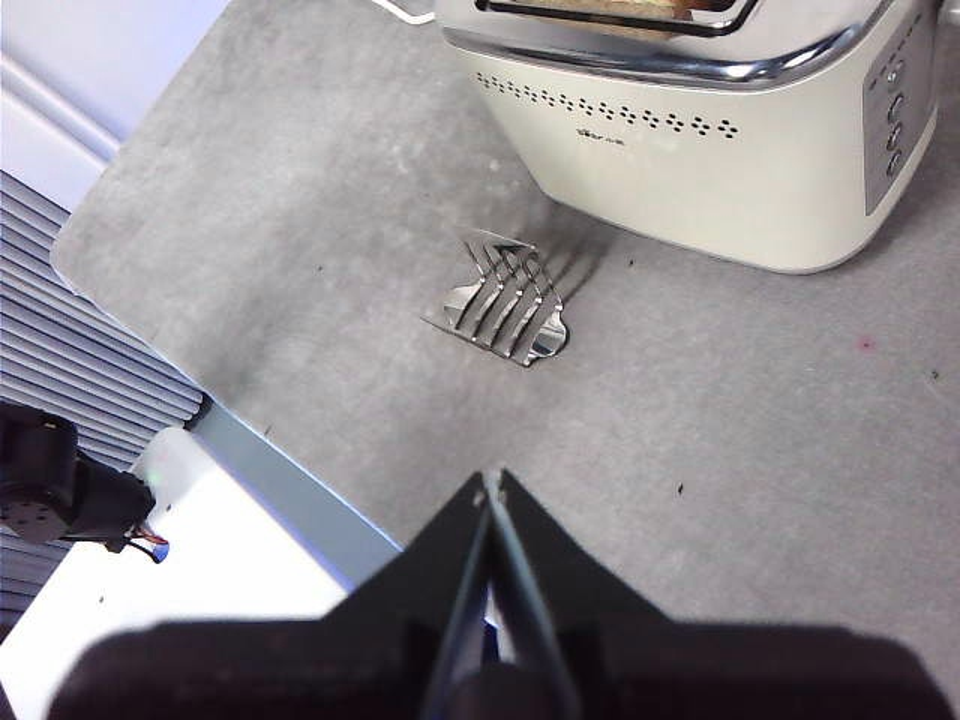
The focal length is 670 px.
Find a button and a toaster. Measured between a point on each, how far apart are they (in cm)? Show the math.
Button: at (894, 111), depth ≈ 32.2 cm
Toaster: at (744, 131), depth ≈ 30.5 cm
Difference across the image ≈ 7.9 cm
Depth difference = 32.2 - 30.5 = 1.7 cm
Straight-line distance = √(difference across the image² + depth difference²) = √(7.9² + 1.7²) = 8.1 cm
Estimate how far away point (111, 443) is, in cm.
143.8
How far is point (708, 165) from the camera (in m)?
0.34
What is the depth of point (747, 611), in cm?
35.7
